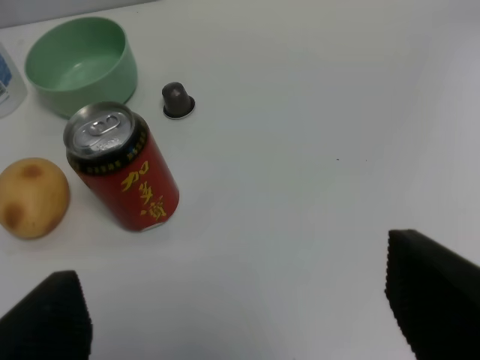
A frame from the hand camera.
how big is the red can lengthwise 11.8 centimeters.
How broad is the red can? 6.1 centimeters.
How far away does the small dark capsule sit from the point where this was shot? 48.6 centimeters.
